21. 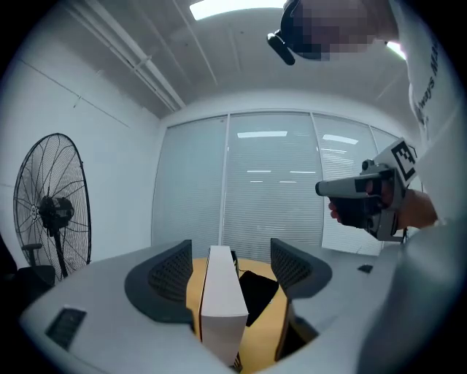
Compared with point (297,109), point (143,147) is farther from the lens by 0.3 meters.
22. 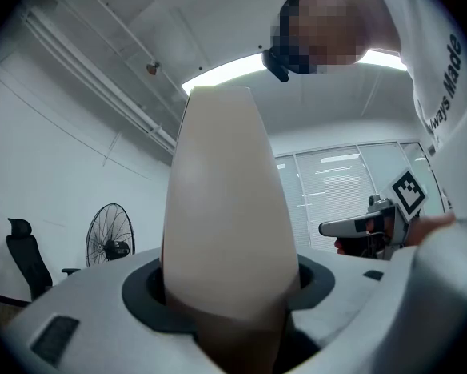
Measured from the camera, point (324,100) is 1.9 meters away.
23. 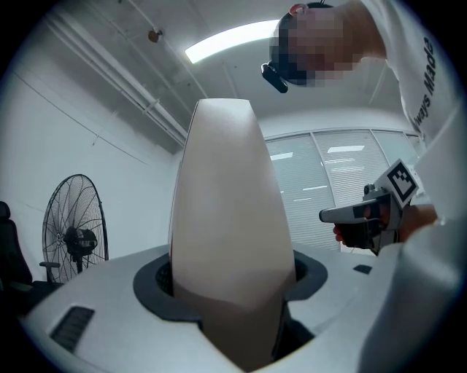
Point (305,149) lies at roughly 1.3 meters from the camera.
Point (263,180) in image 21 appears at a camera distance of 1.2 meters.
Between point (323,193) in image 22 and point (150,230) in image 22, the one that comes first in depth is point (323,193) in image 22.
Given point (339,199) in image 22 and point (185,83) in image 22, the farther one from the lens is point (339,199) in image 22.
